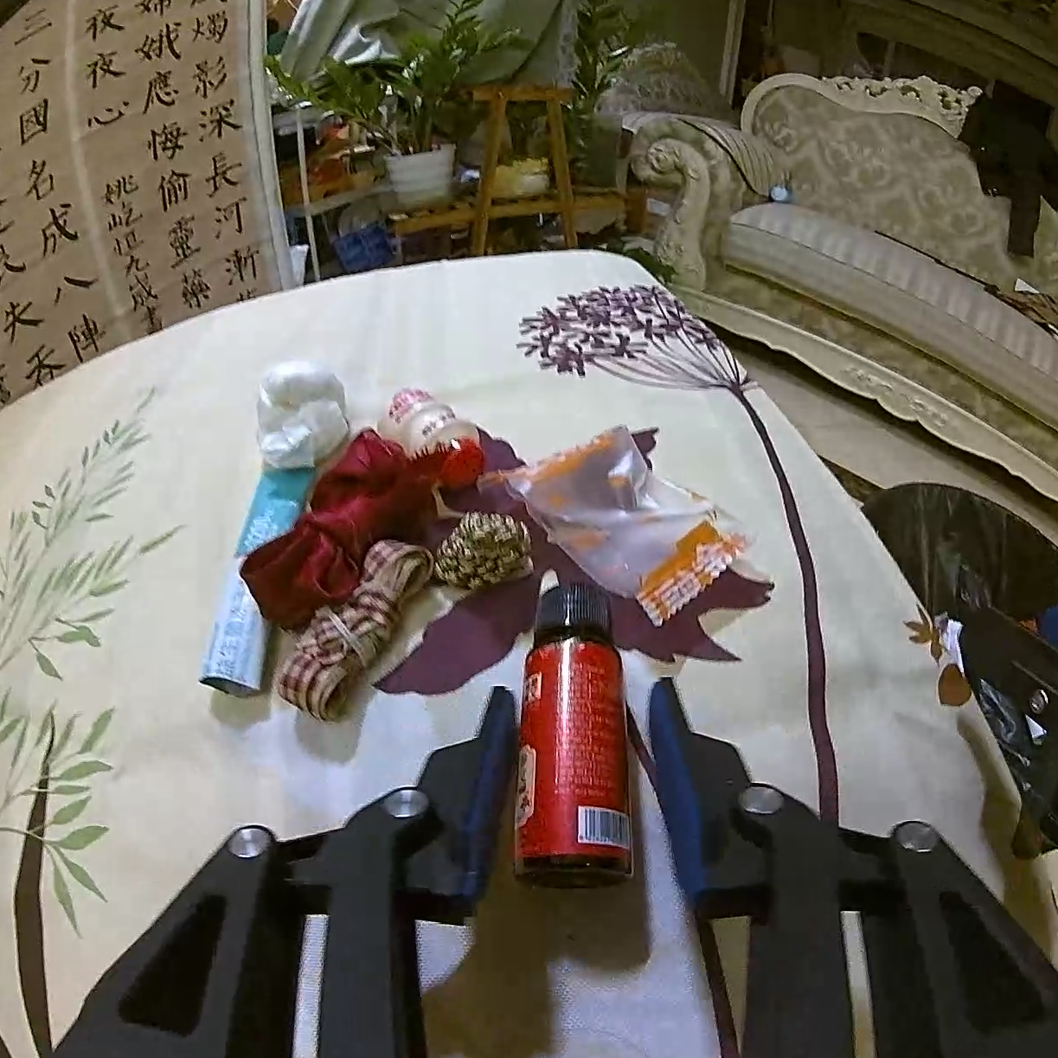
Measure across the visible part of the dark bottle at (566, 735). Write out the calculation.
Actual size ≈ 2.1 cm
Edge pixels: (521, 735), (625, 735)
Apparent size = 625 − 521 = 104 px
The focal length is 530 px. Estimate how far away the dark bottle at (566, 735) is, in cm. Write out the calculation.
Distance = focal length × actual size / apparent size = 530 × 2.1 / 104 = 10.7 cm
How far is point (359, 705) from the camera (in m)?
0.126
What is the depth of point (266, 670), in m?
0.128
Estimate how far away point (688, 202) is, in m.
1.199
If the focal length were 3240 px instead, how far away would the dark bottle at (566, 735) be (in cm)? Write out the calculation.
Distance = focal length × actual size / apparent size = 3240 × 2.1 / 104 = 65.4 cm
